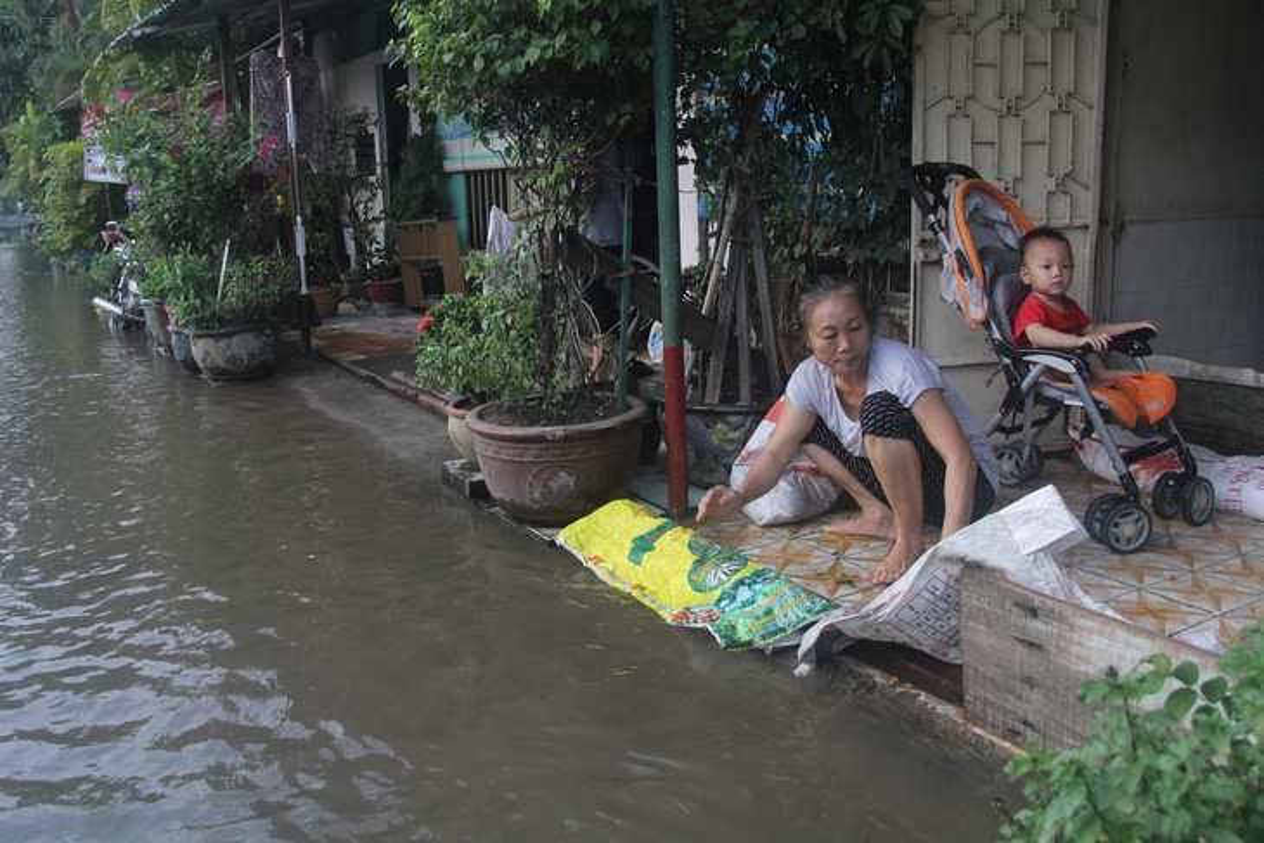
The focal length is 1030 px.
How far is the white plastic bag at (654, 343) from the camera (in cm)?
617.4
